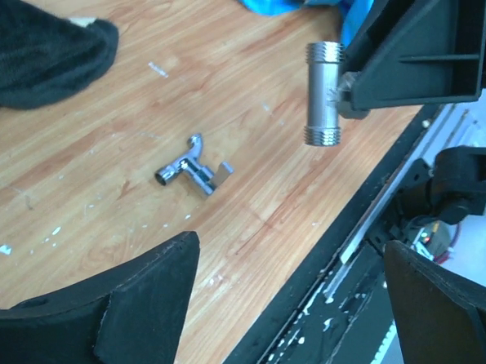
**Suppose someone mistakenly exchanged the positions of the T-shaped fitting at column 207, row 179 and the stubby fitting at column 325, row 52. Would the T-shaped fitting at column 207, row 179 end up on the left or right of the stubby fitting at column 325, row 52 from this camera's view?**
right

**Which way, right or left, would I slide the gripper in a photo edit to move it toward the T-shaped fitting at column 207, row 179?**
left

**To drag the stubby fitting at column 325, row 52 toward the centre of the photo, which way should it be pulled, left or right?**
left

